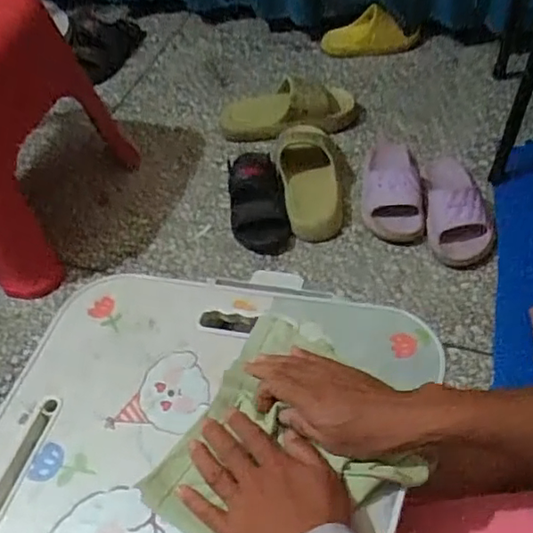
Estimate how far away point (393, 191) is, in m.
0.94
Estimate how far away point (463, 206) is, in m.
0.91
